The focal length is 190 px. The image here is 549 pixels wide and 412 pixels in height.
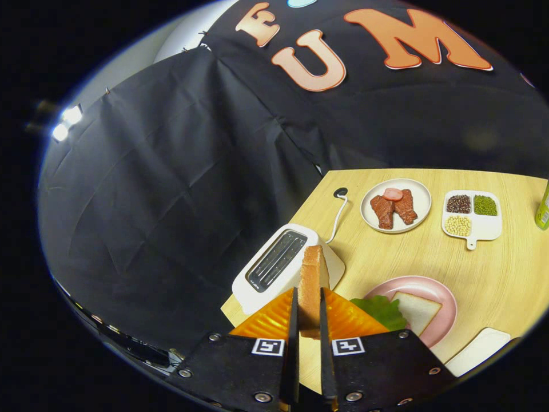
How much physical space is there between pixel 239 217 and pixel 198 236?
0.264m

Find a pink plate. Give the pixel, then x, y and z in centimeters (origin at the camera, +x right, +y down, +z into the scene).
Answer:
(434, 293), at (27.9, 18.2, 20.7)

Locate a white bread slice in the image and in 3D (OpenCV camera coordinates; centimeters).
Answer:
(417, 312), at (23.5, 21.3, 20.0)

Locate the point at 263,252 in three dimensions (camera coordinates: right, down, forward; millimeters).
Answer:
(-24, 110, 384)

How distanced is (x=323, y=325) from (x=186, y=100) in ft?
4.144

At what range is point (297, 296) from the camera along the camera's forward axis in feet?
0.386

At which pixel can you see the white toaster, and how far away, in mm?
(275,266), 322 mm

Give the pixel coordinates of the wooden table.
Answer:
[510,275]

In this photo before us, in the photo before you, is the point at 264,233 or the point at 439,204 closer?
the point at 439,204

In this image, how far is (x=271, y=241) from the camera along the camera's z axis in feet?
1.297

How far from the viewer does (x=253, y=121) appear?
1.025 meters

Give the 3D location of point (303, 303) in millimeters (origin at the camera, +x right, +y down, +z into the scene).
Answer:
(17, 74, 108)

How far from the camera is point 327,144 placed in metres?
1.020

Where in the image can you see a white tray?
(481, 349)

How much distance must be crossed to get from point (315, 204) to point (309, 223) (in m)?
0.110

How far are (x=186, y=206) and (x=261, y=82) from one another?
86.7cm

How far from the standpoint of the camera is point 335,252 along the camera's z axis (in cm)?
46.4

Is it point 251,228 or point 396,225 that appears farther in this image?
point 251,228

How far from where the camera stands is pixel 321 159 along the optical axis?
3.578 ft

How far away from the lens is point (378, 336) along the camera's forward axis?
54mm

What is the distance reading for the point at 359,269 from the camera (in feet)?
1.246

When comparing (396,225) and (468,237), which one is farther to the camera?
(396,225)

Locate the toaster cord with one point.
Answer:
(339, 212)
